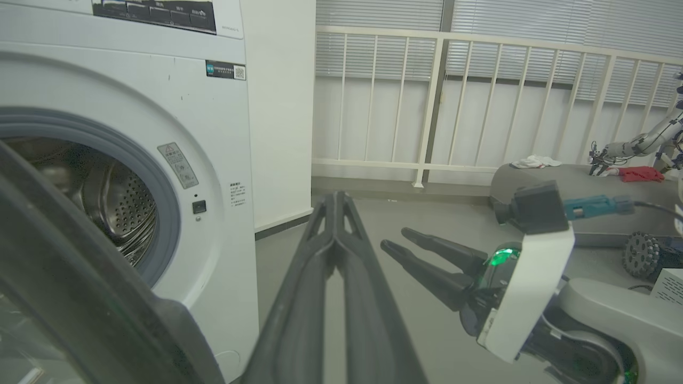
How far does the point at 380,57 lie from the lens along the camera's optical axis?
5.642 ft

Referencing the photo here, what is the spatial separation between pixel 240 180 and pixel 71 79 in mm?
264

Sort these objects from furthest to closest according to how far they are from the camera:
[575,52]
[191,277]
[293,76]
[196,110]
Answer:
1. [575,52]
2. [293,76]
3. [191,277]
4. [196,110]

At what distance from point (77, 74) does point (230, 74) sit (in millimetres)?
196

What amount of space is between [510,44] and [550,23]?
0.277 meters

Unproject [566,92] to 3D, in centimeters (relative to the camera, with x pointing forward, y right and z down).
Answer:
(164.6, 147.1, -59.5)

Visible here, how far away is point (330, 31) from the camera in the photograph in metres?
1.678

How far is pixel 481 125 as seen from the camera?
178.5 centimetres

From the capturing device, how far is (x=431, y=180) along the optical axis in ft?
6.516

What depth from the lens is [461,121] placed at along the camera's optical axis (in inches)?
70.60

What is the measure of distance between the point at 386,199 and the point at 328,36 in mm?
1153

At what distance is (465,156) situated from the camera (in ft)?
6.145

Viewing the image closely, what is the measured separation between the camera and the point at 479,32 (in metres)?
1.636

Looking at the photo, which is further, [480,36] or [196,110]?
[480,36]

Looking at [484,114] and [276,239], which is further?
[484,114]

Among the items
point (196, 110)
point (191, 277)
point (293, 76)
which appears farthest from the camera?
point (293, 76)

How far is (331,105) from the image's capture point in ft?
6.148

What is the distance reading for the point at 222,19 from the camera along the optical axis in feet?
1.340

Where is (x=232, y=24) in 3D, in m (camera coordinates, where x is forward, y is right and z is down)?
(0.420, -0.174, -0.260)

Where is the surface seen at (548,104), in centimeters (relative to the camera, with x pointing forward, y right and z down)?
(168.5, 137.7, -52.3)

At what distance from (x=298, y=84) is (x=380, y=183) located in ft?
3.462

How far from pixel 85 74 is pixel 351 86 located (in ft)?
5.367
